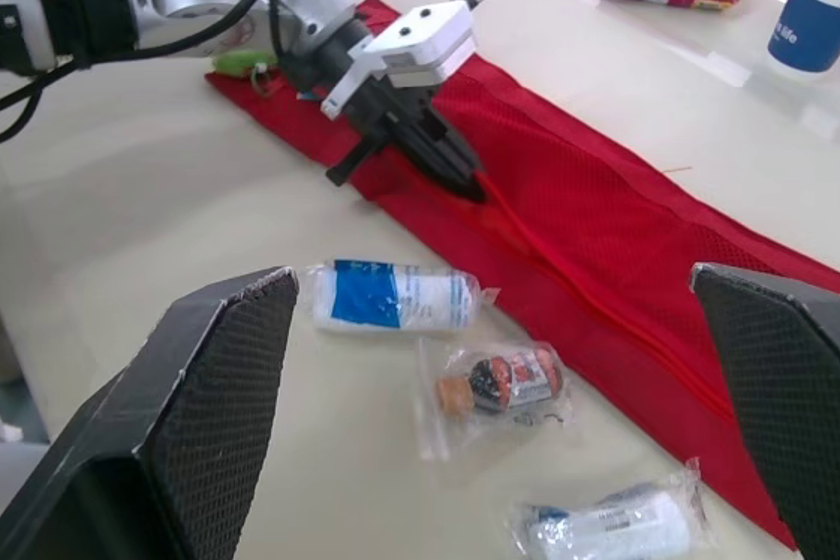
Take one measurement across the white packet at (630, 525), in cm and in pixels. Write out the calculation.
True size ≈ 8.5 cm
Edge pixels: (524, 554), (701, 507)
Size in pixels = √((701 − 524)² + (554 − 507)²) = 183 px
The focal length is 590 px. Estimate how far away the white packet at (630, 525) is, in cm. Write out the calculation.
Distance = focal length × true size / size in pixels = 590 × 8.5 / 183 = 27.4 cm
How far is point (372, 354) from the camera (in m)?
0.312
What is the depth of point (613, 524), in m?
0.252
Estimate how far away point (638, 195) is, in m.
0.417
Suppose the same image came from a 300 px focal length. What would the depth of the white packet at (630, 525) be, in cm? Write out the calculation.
Distance = focal length × true size / size in pixels = 300 × 8.5 / 183 = 13.9 cm
